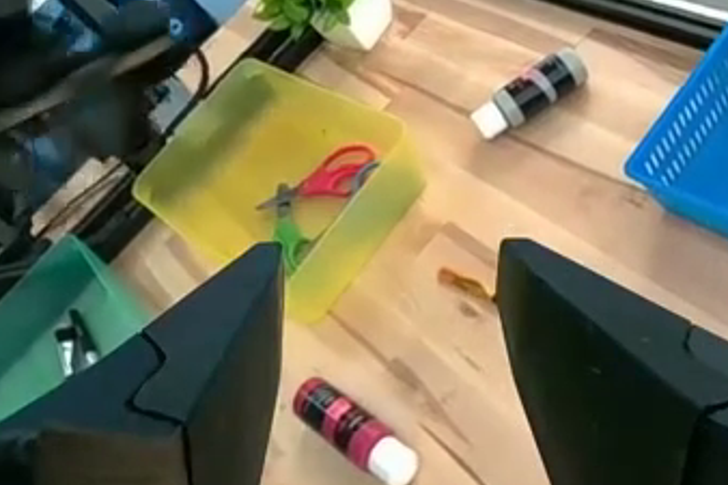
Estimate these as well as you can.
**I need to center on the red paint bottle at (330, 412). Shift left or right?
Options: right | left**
left

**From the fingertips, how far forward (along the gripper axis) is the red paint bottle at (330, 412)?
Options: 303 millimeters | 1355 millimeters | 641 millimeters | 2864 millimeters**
303 millimeters

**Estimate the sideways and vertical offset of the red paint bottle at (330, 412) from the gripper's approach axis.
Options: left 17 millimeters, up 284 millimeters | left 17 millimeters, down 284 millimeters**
left 17 millimeters, down 284 millimeters

